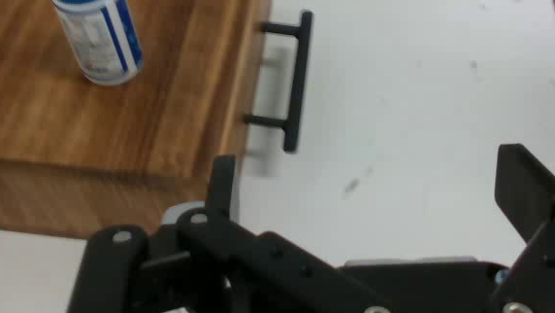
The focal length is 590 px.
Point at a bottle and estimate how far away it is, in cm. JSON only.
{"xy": [96, 14], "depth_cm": 41.6}
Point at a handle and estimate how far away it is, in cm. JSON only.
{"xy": [298, 83], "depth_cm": 58.4}
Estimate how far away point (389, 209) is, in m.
0.555
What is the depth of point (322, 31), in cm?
70.8
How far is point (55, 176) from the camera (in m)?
0.449
